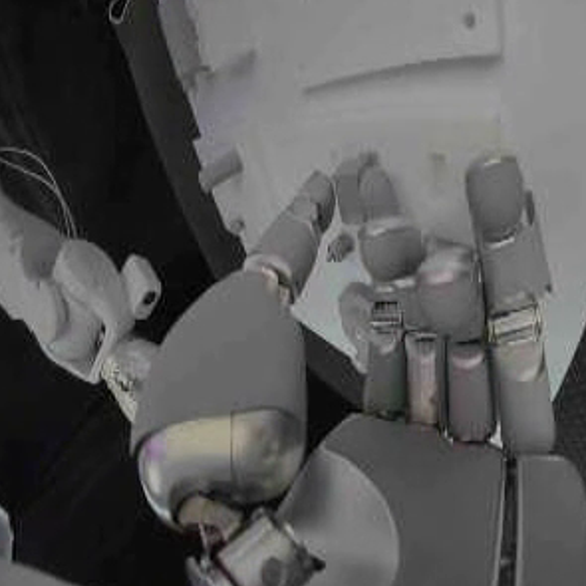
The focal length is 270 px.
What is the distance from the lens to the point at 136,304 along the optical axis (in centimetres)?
28.5

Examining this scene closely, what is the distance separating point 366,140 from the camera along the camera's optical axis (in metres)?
0.12

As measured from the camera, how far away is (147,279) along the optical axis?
0.973 ft

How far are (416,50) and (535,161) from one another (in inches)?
2.32

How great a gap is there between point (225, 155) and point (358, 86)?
14.0 cm

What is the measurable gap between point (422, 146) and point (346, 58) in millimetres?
49

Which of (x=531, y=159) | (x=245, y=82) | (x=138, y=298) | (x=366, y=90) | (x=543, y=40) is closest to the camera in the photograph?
(x=543, y=40)

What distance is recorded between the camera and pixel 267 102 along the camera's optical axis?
6.74 inches

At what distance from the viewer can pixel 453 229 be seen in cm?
10.5

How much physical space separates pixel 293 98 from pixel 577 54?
0.15 meters

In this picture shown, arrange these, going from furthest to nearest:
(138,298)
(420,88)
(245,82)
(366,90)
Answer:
(138,298) > (245,82) > (366,90) > (420,88)

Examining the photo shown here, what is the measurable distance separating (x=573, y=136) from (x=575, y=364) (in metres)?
0.10

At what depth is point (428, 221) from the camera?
4.51 inches

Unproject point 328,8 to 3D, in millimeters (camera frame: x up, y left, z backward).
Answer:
(104, -10, -95)

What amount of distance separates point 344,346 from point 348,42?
0.804ft

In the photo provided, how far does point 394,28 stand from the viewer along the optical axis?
0.258ft

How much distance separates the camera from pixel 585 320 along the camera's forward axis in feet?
0.24

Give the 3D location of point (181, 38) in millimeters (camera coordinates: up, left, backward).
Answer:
(165, 106, -181)

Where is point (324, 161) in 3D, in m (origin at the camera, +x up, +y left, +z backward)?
(0.063, -0.018, -0.153)

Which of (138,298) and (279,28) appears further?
(138,298)

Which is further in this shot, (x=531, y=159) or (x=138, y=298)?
(x=138, y=298)

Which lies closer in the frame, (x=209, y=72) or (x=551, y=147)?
(x=551, y=147)

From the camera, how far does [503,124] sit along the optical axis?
71mm
